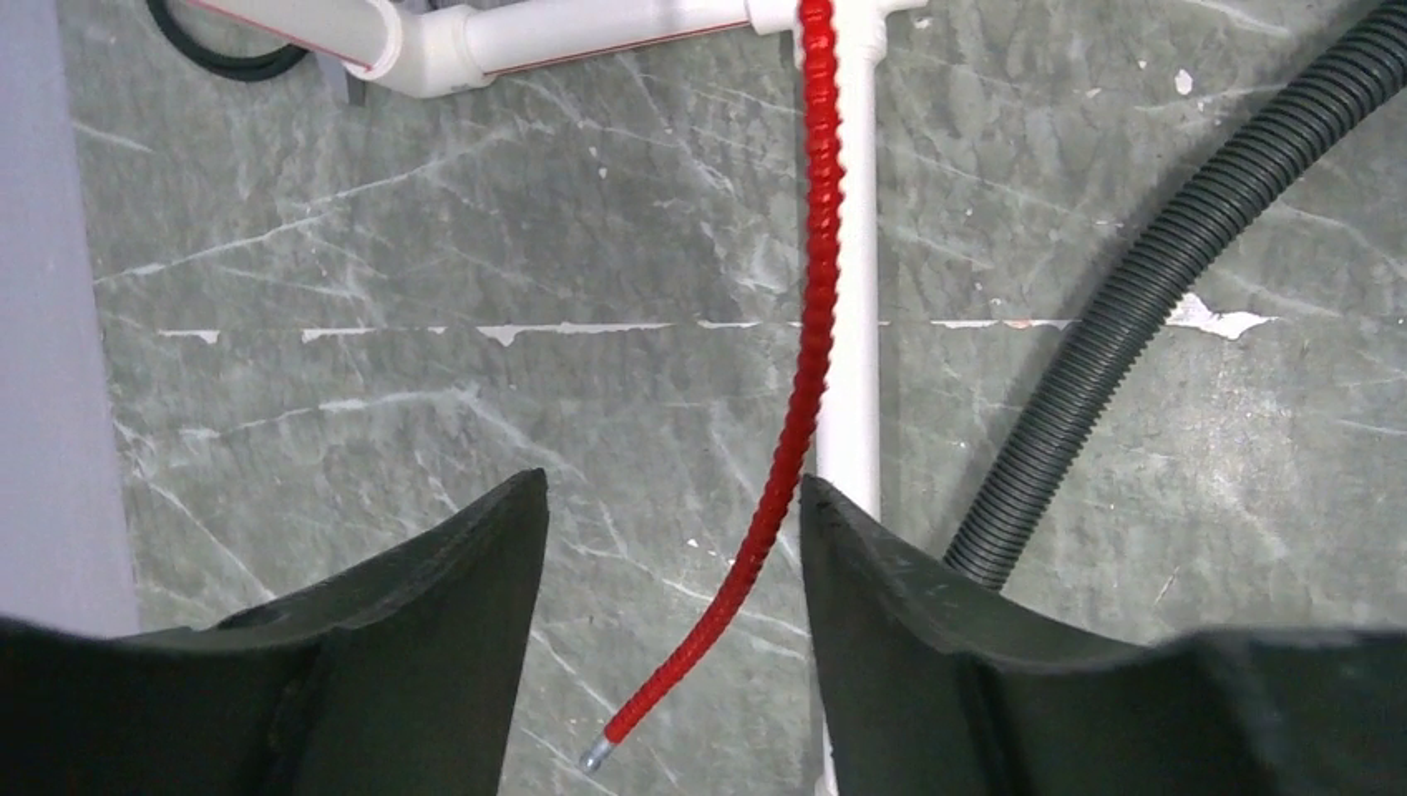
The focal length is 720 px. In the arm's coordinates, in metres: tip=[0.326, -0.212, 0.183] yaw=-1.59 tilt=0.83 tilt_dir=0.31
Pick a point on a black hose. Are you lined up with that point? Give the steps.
Black hose: at (1351, 82)
Spot straight below the gripper: (816, 402)
Gap right in the picture ≈ 0.168 m
Gap up in the picture ≈ 0.111 m
Picture right, in the arm's axes = (cos(yaw), sin(yaw)) = (cos(-1.59), sin(-1.59)) = (-0.019, -1.000)
Picture up, in the arm's axes = (-sin(yaw), cos(yaw)) = (1.000, -0.019)
Move = gap right · picture right + gap up · picture up = 0.168 · (-0.019, -1.000) + 0.111 · (1.000, -0.019) = (0.108, -0.170) m
Target = tip + move = (0.326, -0.212) + (0.108, -0.170) = (0.434, -0.382) m
Distance to move = √(0.108² + (-0.170)²) = 0.201 m
Lined up (within 0.02 m)? 0.201 ≥ 0.02, so no
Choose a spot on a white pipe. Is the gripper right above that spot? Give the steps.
White pipe: at (530, 33)
Spot straight below the gripper: (816, 402)
Gap right in the picture ≈ -0.118 m
Gap up in the picture ≈ 0.152 m
Picture right, in the arm's axes = (cos(yaw), sin(yaw)) = (cos(-1.59), sin(-1.59)) = (-0.019, -1.000)
Picture up, in the arm's axes = (-sin(yaw), cos(yaw)) = (1.000, -0.019)
Move = gap right · picture right + gap up · picture up = -0.118 · (-0.019, -1.000) + 0.152 · (1.000, -0.019) = (0.154, 0.115) m
Target = tip + move = (0.326, -0.212) + (0.154, 0.115) = (0.480, -0.097) m
Distance to move = √(0.154² + 0.115²) = 0.192 m
Lined up (within 0.02 m)? 0.192 ≥ 0.02, so no
